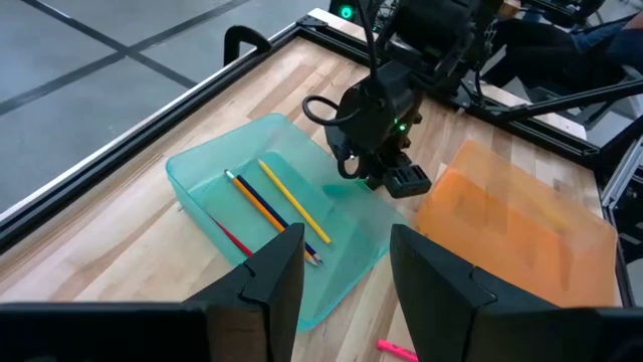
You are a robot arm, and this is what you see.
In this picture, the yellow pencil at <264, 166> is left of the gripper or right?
My answer: left.

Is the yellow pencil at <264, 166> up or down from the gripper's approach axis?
It's down.

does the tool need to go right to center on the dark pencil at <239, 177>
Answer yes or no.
No.

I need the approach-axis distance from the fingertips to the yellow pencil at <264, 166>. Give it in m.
The yellow pencil at <264, 166>: 0.38 metres.

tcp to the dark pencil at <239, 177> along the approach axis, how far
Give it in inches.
That'd be 14 inches.

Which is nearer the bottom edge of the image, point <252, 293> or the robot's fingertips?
Point <252, 293> is nearer the bottom of the image than the robot's fingertips.

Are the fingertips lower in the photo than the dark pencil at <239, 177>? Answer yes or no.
Yes.

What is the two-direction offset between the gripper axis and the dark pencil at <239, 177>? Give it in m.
Move the gripper 0.13 metres left and 0.10 metres down.

